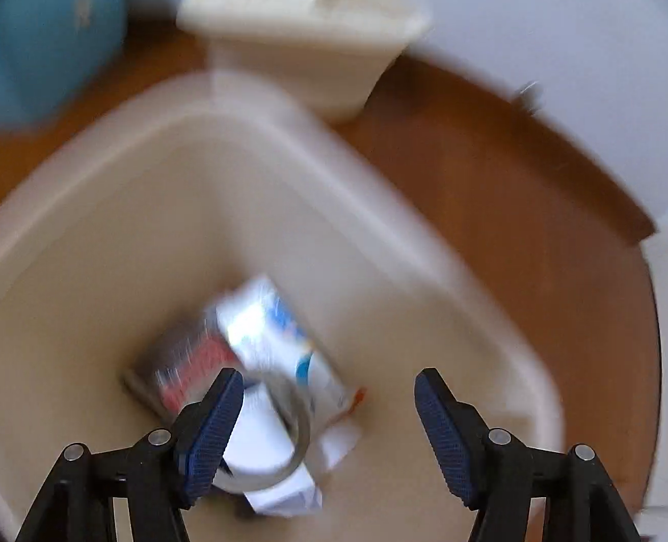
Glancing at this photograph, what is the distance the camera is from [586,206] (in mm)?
592

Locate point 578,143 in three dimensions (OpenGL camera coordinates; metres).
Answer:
(0.615, 0.337, -0.565)

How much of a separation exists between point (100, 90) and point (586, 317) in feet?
3.477

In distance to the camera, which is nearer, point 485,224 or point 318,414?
point 318,414

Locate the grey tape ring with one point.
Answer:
(293, 434)

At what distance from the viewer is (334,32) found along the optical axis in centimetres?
27.3

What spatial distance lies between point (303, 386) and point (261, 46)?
1.226ft

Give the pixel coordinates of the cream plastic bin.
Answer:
[433, 261]

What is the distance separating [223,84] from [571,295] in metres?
0.692

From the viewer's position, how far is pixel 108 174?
0.099 metres

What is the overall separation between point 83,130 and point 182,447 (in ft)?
1.961

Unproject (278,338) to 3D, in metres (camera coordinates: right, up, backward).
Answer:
(-0.042, -0.050, -0.229)

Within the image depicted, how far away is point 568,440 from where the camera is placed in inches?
13.93

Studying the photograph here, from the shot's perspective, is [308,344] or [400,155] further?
[400,155]

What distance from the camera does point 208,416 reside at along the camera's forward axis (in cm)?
8.0

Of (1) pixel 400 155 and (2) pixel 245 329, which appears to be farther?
(1) pixel 400 155

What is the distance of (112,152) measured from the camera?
9.6 centimetres

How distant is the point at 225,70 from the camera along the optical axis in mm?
359

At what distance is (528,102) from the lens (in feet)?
1.754
